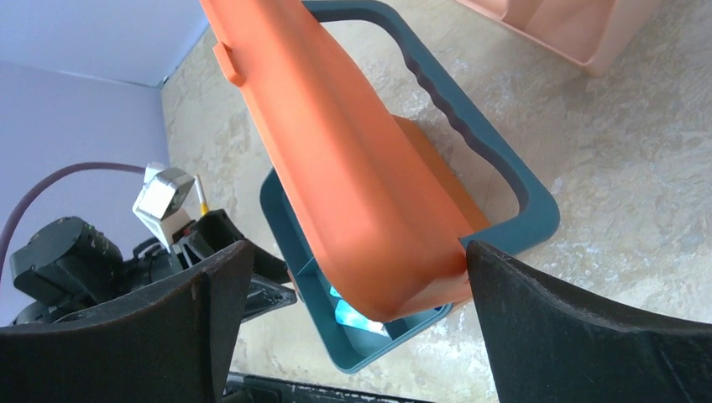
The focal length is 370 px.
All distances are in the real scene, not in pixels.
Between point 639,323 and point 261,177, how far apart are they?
2.026ft

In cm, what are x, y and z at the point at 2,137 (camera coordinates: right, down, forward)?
(-73.4, -14.4, 73.6)

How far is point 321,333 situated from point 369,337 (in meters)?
0.05

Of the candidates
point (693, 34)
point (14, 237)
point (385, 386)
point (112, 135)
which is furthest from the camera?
point (112, 135)

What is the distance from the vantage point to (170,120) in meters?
0.91

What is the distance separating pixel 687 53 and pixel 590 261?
166mm

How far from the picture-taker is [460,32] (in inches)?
14.62

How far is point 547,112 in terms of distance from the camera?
31.9cm

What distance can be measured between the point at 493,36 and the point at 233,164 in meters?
0.52

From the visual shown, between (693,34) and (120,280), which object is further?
(120,280)

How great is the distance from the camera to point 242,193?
0.68 meters

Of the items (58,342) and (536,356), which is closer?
(58,342)

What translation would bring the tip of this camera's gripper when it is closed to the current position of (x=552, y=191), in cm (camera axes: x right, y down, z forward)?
(16.9, -2.9, 17.1)

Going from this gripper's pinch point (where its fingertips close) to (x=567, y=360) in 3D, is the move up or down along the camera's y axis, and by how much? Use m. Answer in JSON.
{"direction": "down", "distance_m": 0.017}

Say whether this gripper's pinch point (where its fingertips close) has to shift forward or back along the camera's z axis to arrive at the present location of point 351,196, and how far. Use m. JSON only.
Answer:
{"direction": "back", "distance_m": 0.026}

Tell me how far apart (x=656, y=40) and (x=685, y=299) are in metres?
0.19

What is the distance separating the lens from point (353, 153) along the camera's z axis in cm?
13.0

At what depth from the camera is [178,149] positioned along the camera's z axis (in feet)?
2.89

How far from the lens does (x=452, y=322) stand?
1.294 ft

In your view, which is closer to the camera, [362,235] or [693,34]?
[362,235]

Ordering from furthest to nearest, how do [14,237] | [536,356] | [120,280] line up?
[14,237] → [120,280] → [536,356]

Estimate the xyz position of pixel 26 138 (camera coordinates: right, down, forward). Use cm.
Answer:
(-70.9, -14.7, 75.9)

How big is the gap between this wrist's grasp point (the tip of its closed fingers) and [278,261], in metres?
0.28

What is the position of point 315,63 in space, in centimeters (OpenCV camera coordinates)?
(-1.9, -5.9, 14.8)

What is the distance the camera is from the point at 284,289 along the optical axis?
1.207 ft

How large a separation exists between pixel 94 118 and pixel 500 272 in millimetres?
1033

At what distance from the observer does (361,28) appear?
0.46 metres
